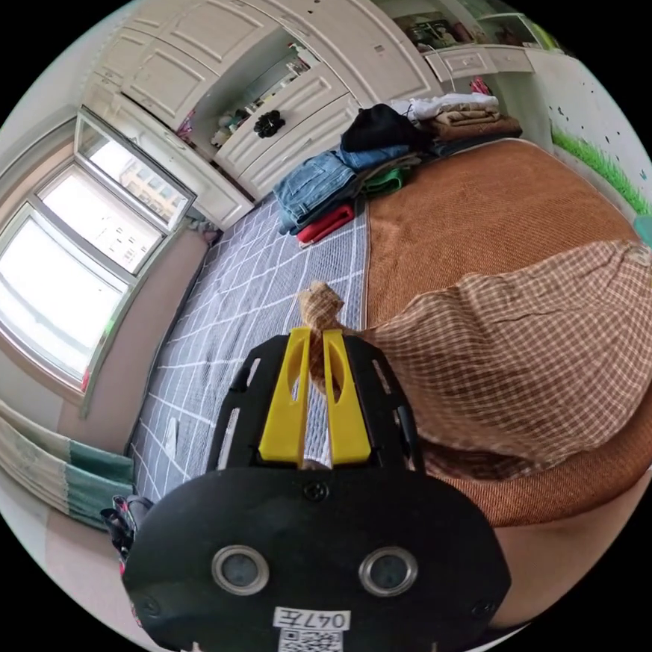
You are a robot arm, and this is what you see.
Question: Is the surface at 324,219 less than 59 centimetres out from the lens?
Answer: no

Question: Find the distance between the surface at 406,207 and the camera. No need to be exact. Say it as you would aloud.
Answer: seventy-seven centimetres

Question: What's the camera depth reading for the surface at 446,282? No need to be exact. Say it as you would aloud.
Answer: fifty-three centimetres

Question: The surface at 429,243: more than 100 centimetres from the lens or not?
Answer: no

